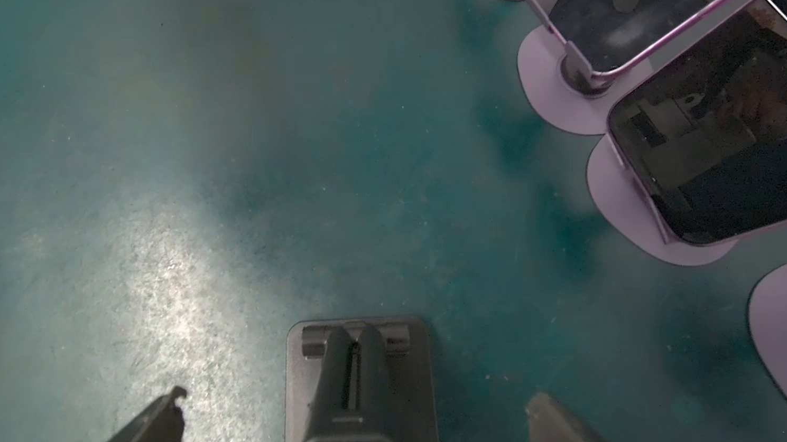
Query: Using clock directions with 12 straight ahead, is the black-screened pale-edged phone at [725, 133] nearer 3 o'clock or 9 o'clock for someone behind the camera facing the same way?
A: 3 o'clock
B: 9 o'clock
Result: A
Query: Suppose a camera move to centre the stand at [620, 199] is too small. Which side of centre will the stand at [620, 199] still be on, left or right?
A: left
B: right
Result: B
